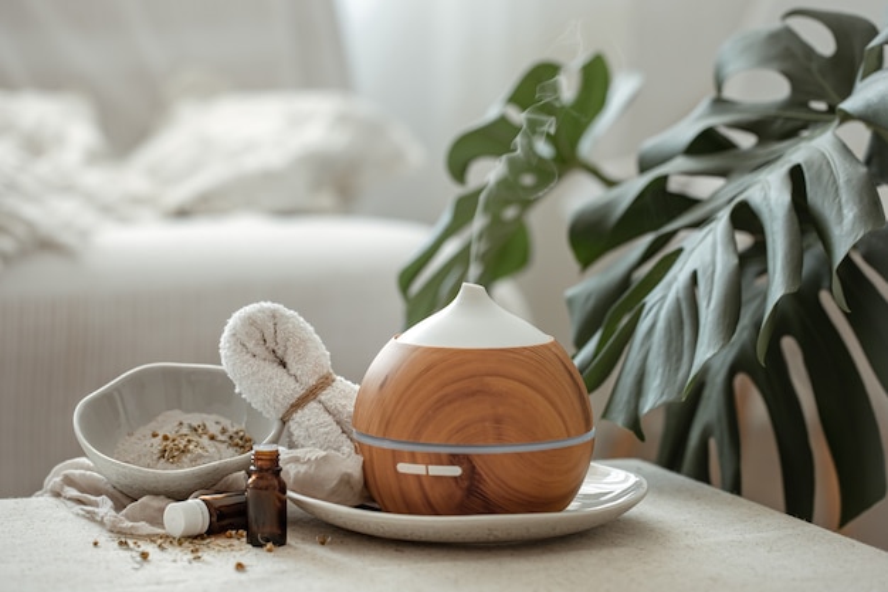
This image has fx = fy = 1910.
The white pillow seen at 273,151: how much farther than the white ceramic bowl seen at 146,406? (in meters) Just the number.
1.33
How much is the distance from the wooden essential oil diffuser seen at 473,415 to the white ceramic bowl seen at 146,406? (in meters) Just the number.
0.26
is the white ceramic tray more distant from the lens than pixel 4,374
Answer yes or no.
No
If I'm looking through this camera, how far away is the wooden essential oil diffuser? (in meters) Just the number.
1.15
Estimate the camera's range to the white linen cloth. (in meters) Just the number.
1.21
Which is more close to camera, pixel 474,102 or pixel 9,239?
pixel 9,239
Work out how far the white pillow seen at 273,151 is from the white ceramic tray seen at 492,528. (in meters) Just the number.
1.54
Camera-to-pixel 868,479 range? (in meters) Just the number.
1.49
